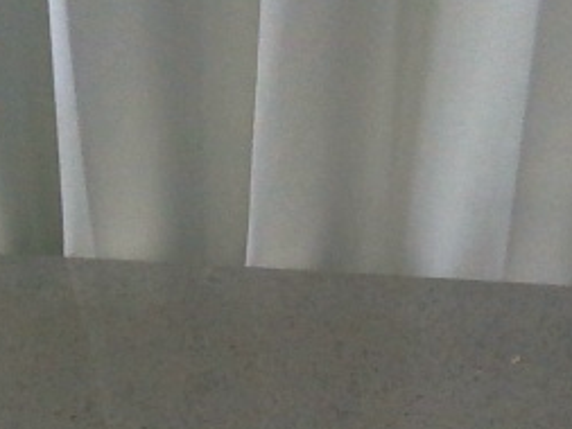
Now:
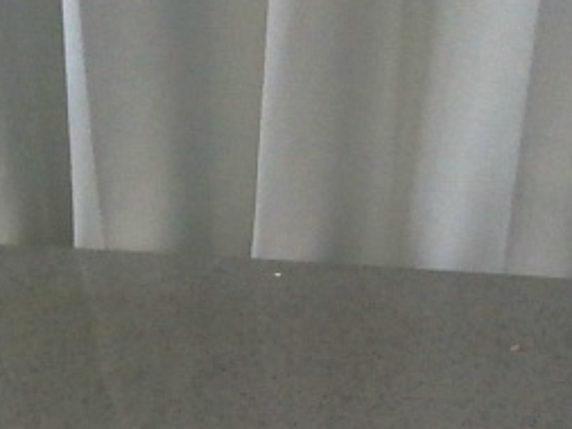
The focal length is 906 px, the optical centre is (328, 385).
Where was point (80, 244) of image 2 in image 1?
[70, 253]
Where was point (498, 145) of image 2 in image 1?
[497, 151]
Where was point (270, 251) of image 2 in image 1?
[264, 259]
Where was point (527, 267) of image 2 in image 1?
[528, 274]
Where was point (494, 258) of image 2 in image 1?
[493, 265]
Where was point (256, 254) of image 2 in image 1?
[250, 262]
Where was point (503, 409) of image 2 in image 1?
[503, 425]
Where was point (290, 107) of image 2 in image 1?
[284, 112]
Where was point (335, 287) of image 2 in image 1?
[331, 297]
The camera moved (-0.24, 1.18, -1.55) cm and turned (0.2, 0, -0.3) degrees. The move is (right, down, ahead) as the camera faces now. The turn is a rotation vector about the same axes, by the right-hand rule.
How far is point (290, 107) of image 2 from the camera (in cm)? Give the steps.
In image 1: (284, 112)
Lens distortion: small
With the camera's turn undone = (284, 112) rotated by (-0.2, 0, 0.3) degrees = (285, 115)
Disparity in y = 115 − 107 = 8 px, too small to triangulate
Depth by eye ≈ 65.6 cm
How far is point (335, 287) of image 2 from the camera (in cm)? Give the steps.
In image 1: (331, 297)
Lens distortion: small
With the camera's turn undone = (331, 297) rotated by (-0.2, 0, 0.3) degrees = (331, 300)
Disparity in y = 300 − 287 = 13 px
Pixels from centre = 300 − 385 = -85 px
Depth = (focal length × move down − pixels from centre × move ahead) / disparity = (906 × 1.18 − (-85) × (-1.55)) / 13 = (1069.08 − 131.75) / 13 = 937.33 / 13 = 72.1 cm
